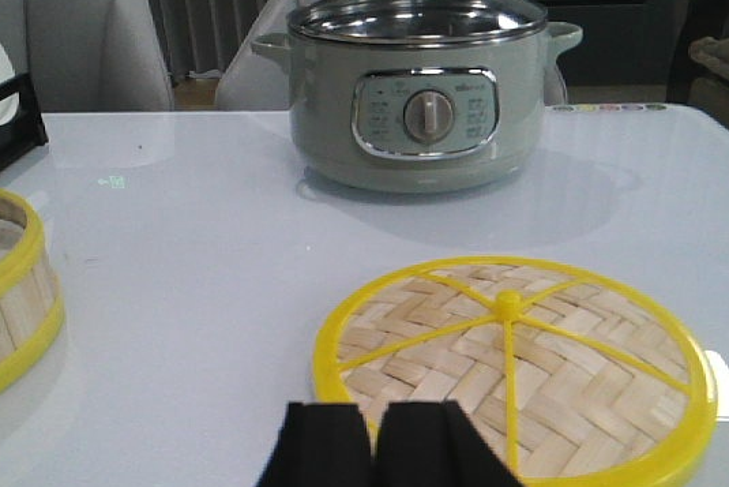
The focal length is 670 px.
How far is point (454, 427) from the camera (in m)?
0.104
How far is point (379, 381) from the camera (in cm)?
34.8
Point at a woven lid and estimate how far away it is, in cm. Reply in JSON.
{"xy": [578, 378], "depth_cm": 34.0}
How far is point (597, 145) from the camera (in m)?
0.725
